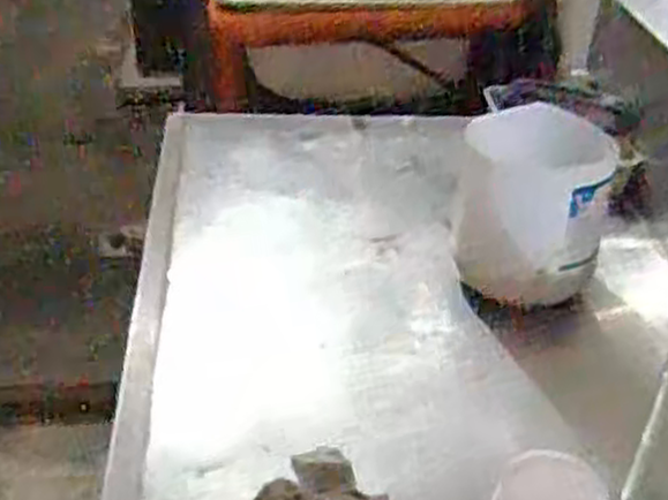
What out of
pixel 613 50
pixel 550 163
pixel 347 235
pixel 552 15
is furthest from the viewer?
pixel 552 15

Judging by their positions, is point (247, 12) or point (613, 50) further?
point (247, 12)

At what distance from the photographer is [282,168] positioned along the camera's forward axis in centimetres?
118.2

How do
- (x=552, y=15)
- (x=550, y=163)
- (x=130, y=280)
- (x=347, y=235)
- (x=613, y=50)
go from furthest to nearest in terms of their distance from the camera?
1. (x=552, y=15)
2. (x=613, y=50)
3. (x=347, y=235)
4. (x=550, y=163)
5. (x=130, y=280)

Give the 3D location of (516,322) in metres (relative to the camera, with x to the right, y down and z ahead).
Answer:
(0.195, 0.077, 0.984)

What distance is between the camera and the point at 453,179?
3.542 ft

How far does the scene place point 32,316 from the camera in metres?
0.849

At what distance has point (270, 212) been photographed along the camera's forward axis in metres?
1.137

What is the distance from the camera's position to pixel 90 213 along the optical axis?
32.90 inches

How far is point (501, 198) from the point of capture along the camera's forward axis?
0.994 metres

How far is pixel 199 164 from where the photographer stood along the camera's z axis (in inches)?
45.39

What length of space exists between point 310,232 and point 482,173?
0.217 m

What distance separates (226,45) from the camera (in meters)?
1.709

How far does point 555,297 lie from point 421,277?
0.146 metres

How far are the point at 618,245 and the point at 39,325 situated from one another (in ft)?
2.248

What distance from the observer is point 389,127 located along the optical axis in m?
1.326

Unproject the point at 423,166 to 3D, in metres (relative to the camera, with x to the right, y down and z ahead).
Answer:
(0.111, -0.103, 1.132)

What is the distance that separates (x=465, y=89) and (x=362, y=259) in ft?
2.770

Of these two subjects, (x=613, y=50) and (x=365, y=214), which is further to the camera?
(x=613, y=50)

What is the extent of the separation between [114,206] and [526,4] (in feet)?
3.373

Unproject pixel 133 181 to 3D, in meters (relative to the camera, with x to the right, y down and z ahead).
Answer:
(-0.184, -0.063, 0.843)

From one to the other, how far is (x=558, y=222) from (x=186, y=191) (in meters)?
0.466

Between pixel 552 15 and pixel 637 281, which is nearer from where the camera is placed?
pixel 637 281
